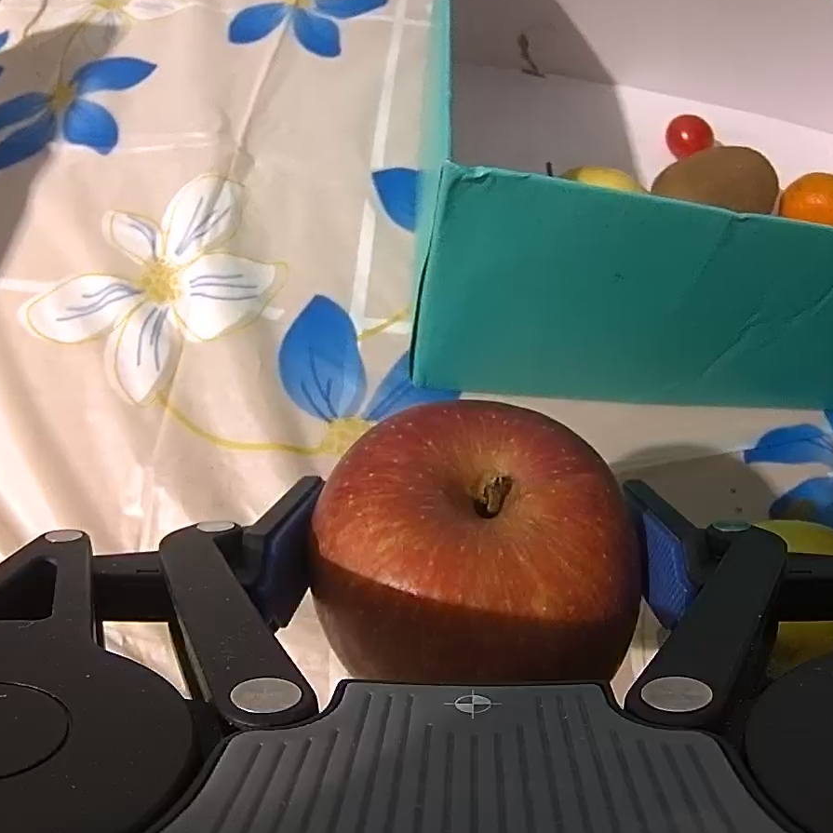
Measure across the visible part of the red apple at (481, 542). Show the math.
Actual size ~ 5.3 cm
Edges: (310, 542), (637, 542)
Apparent size = 637 - 310 = 327 px
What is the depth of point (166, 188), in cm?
28.7
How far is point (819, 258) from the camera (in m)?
0.185
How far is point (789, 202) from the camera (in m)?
0.310
